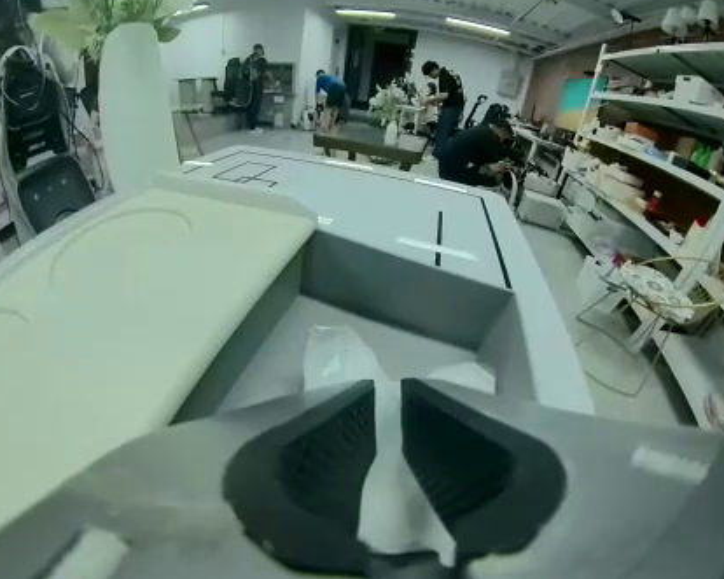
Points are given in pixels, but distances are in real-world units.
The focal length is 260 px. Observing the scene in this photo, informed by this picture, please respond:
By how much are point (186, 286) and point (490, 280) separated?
245 millimetres

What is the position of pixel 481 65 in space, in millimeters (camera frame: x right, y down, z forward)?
(1965, -3629, 3126)

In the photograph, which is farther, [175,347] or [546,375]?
[546,375]

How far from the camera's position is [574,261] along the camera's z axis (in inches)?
70.19

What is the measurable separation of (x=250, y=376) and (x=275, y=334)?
30 millimetres

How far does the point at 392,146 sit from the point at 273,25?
13.003 feet

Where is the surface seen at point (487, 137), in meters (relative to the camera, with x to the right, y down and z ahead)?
(1.026, -1.224, 1.789)

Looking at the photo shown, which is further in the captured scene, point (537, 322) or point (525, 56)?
point (525, 56)

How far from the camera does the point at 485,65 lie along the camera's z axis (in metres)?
3.110

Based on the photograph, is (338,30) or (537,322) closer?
(537,322)

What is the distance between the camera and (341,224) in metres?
0.291

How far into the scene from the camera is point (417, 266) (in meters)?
0.146

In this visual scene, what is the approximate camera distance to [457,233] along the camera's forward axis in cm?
30.8

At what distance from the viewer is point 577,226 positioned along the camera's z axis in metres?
1.875

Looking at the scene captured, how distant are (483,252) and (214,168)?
42.9 centimetres

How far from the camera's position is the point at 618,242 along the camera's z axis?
57.38 inches

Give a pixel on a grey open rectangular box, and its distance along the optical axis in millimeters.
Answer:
(399,291), 160 millimeters

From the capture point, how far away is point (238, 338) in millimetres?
119

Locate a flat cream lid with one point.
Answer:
(77, 336)
